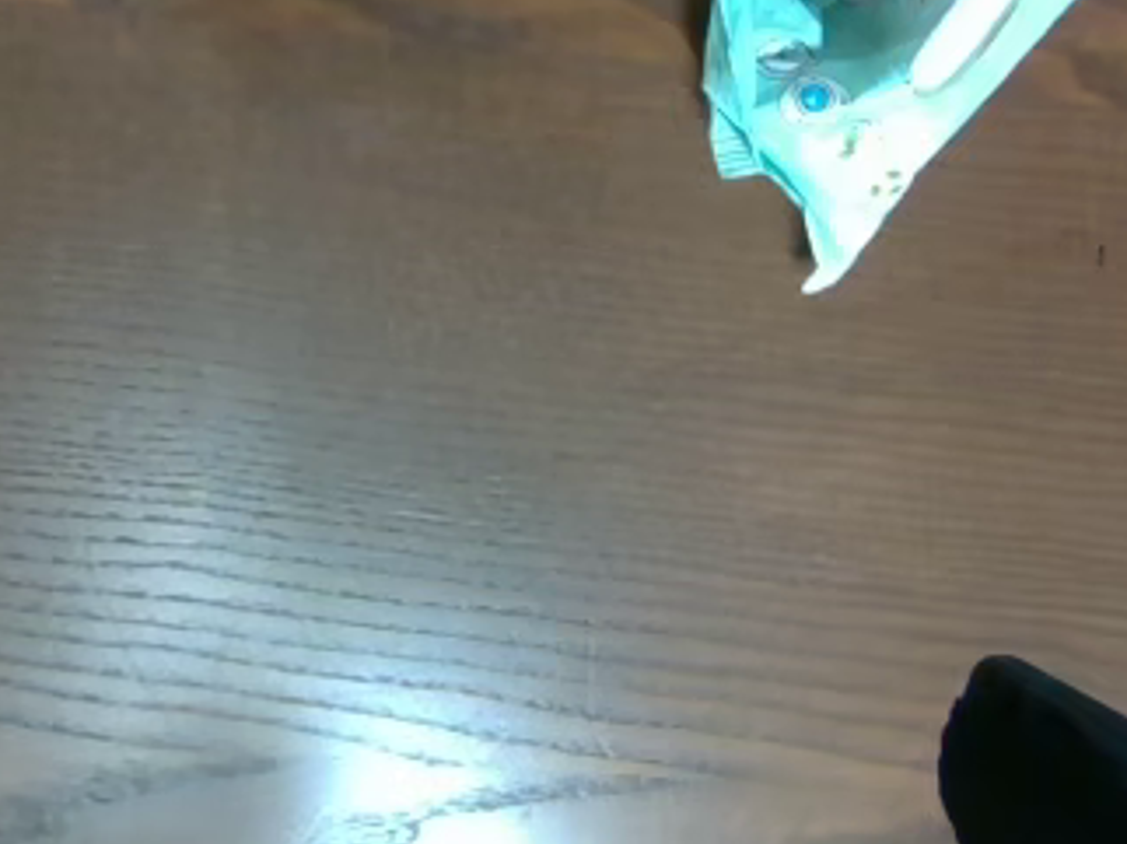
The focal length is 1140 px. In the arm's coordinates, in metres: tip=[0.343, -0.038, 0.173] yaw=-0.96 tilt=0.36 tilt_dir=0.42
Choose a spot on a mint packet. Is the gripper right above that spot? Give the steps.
Mint packet: at (866, 50)
Going straight down, the gripper lands at: (341, 378)
Gap right in the image ≈ 0.108 m
Gap up in the image ≈ 0.076 m
Image right, in the arm's axes = (cos(yaw), sin(yaw)) = (cos(-0.96), sin(-0.96)) = (0.574, -0.819)
Image up, in the arm's axes = (-sin(yaw), cos(yaw)) = (0.819, 0.574)
Move = gap right × image right + gap up × image up = 0.108 × (0.574, -0.819) + 0.076 × (0.819, 0.574) = (0.124, -0.045) m
Goal = tip + move = (0.343, -0.038) + (0.124, -0.045) = (0.467, -0.083) m
Distance to move = √(0.124² + (-0.045)²) = 0.132 m
Lined up (within 0.02 m)? 0.132 ≥ 0.02, so no
